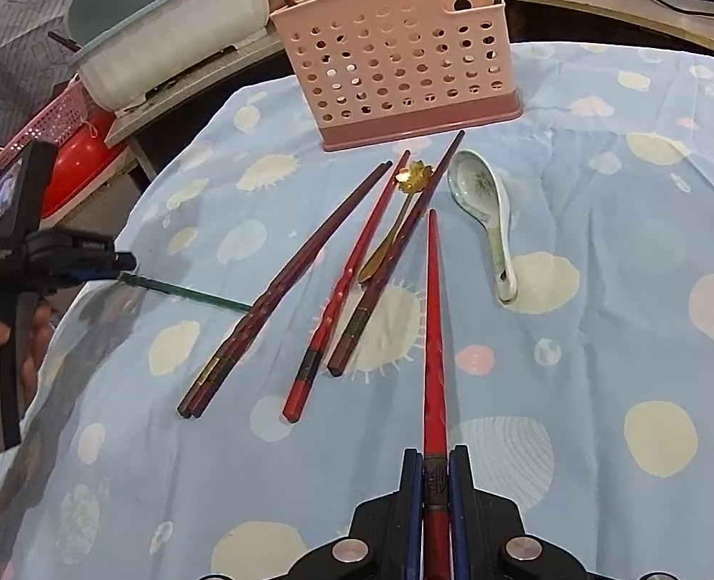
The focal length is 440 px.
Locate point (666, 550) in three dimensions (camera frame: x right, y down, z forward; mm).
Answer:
(108, 91, 110)

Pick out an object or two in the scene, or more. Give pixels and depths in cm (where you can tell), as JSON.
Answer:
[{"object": "ceramic spoon", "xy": [492, 216], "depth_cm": 26.3}, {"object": "gold spoon", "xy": [412, 180], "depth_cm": 31.5}, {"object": "blue spotted cloth", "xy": [686, 418], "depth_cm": 14.1}, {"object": "pink utensil caddy", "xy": [399, 72], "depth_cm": 34.3}, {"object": "red chopstick", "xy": [433, 331]}]

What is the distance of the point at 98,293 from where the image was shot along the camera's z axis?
386 mm

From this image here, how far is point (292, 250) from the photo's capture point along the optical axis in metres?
0.315

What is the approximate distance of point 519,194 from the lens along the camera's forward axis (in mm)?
275

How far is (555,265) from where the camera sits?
0.224m

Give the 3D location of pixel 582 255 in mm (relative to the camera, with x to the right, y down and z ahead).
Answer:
(122, -22, 222)

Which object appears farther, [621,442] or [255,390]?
[255,390]

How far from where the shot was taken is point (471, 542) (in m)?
0.070

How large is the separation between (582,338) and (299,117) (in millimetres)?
420

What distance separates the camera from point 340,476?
181mm

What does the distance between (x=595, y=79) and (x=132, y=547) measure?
0.522m

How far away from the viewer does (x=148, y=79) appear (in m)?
0.727

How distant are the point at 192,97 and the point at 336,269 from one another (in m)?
0.629

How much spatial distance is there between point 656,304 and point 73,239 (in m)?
0.370

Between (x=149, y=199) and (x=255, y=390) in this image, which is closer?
(x=255, y=390)

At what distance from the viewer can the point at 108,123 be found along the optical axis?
0.826 meters

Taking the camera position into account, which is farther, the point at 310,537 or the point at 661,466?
the point at 310,537
